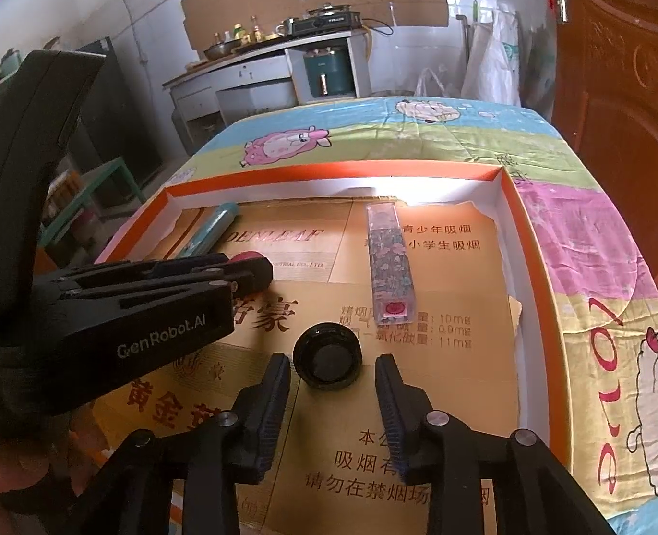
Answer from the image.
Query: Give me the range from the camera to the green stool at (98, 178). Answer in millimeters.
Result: 1061 millimeters
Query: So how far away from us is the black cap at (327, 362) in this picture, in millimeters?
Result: 126 millimeters
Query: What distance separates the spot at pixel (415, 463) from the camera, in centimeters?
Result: 6.3 centimeters
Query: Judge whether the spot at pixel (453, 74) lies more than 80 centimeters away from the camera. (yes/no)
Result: Yes
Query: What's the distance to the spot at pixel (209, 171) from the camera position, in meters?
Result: 0.341 meters
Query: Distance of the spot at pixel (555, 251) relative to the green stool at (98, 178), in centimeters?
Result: 161.3 centimeters
